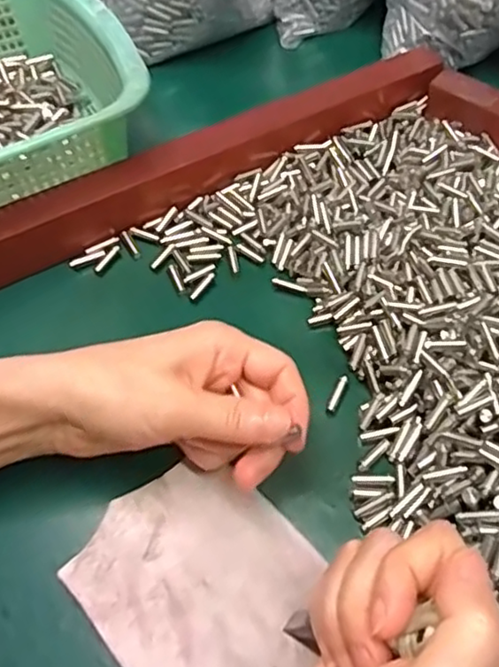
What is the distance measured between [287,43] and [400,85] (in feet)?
0.437

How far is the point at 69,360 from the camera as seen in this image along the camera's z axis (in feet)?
0.950

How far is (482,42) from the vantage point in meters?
0.444

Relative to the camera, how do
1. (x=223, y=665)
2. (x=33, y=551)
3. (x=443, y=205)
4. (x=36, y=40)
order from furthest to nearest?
(x=36, y=40), (x=443, y=205), (x=33, y=551), (x=223, y=665)

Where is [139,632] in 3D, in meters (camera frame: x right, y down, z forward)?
(-0.044, 0.123, 0.296)

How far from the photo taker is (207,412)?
0.912 ft

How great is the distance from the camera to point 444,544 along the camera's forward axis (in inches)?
8.45

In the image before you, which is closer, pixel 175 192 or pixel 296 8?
pixel 175 192

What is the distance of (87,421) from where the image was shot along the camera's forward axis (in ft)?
0.920

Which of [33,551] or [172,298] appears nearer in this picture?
[33,551]

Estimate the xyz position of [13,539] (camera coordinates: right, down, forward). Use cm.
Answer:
(-10.9, 9.3, 33.2)

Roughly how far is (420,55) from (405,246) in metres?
0.189

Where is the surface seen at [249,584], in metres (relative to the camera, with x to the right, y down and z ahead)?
(0.002, 0.109, 0.301)

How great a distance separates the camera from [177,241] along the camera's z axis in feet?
1.327

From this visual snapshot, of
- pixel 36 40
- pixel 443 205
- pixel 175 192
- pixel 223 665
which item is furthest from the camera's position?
pixel 36 40

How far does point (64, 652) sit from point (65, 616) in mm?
13

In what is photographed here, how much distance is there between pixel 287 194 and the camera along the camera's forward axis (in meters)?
0.403

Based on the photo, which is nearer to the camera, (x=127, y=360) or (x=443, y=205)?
(x=127, y=360)

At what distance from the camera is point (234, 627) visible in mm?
291

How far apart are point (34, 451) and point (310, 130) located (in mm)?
269

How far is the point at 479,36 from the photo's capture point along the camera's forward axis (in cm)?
43.8

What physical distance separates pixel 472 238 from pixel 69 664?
0.286 m

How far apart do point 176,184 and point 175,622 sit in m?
0.252
